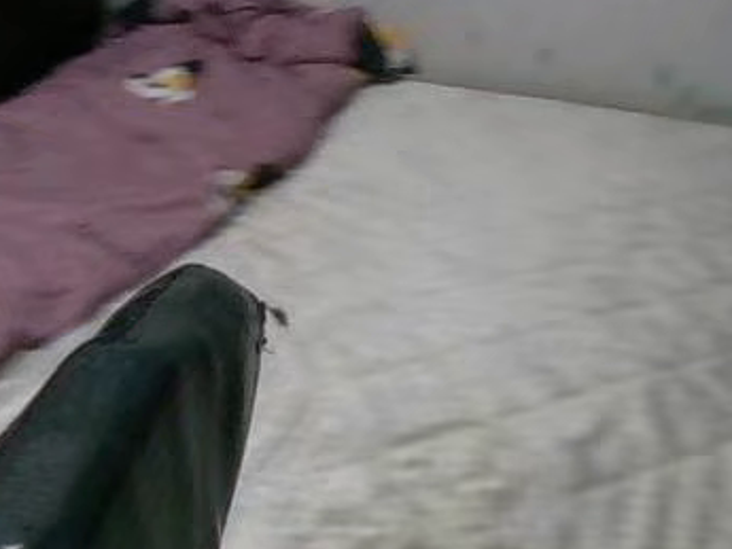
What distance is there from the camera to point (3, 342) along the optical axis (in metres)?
0.73

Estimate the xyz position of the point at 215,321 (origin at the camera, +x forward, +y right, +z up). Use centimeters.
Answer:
(8.8, -1.5, -0.5)

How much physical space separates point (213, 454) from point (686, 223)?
3.061ft

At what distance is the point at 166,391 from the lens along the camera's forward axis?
0.240 ft

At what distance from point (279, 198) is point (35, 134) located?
1.060ft

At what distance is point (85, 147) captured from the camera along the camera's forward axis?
106.3 centimetres

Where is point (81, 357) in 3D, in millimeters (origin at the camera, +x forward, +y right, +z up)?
(76, -24, -7)

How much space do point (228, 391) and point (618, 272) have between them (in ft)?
2.63

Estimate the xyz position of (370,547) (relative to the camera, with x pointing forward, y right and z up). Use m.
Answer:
(0.549, 0.003, -0.173)

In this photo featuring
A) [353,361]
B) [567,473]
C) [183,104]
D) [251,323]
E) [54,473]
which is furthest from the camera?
[183,104]

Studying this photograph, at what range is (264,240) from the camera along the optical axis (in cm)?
91.5

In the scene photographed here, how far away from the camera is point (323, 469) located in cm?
61.2

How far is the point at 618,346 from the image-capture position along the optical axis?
2.415ft

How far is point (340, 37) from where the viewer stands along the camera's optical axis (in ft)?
4.26

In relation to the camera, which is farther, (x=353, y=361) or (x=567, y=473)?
(x=353, y=361)

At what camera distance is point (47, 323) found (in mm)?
769

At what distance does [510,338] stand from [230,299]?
67.1 cm

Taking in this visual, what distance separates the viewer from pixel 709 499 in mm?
574

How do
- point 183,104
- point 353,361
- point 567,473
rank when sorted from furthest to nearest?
point 183,104 > point 353,361 > point 567,473

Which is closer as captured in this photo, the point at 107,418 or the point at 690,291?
the point at 107,418

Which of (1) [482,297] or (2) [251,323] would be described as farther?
(1) [482,297]

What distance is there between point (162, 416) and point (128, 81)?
1209 millimetres

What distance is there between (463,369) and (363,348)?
8.9 cm
